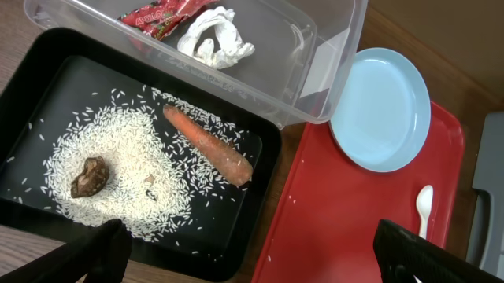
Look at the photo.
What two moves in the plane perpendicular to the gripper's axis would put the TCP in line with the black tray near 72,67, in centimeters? 19.8 cm to the left, then 2.4 cm up.
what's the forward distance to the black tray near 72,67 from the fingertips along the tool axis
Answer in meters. 0.217 m.
